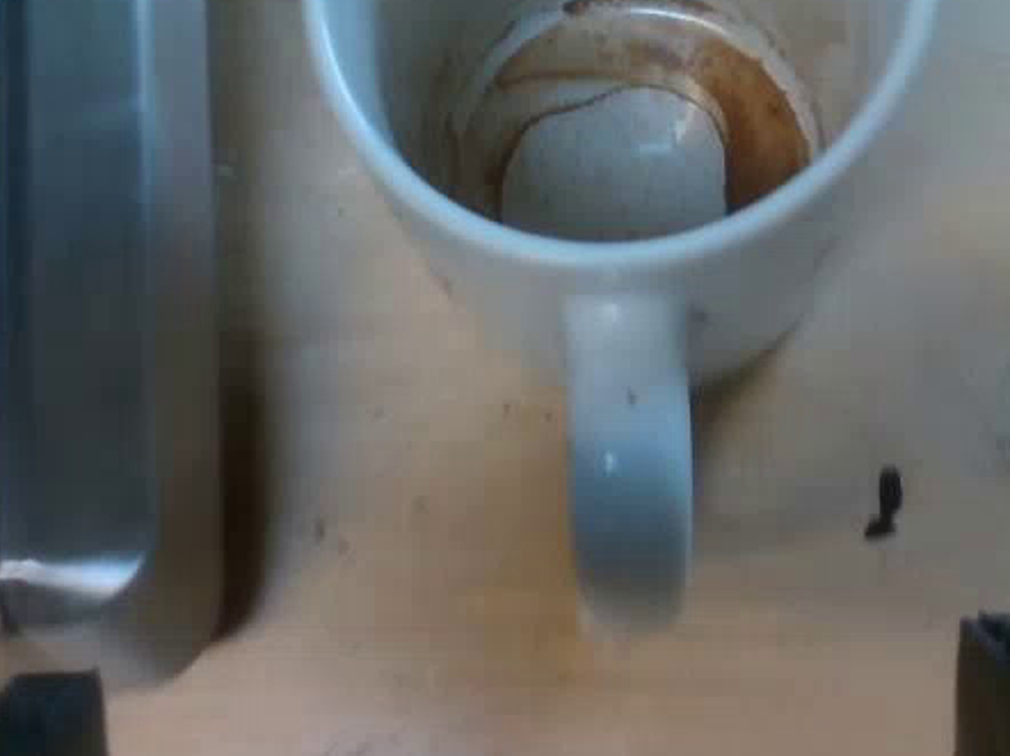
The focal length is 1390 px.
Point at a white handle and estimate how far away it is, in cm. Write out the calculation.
Location: (624, 341)
Edges: (625, 300), (636, 627)
Apparent size = sqrt((636 - 625)^2 + (627 - 300)^2) = 327 px
Actual size: about 4.7 cm
Depth = focal length * actual size / apparent size = 1390 * 4.7 / 327 = 20.0 cm
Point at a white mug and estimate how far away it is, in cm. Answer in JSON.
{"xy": [608, 71], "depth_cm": 27.5}
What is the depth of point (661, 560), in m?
0.185
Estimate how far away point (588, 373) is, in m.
0.183
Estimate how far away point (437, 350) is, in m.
0.270
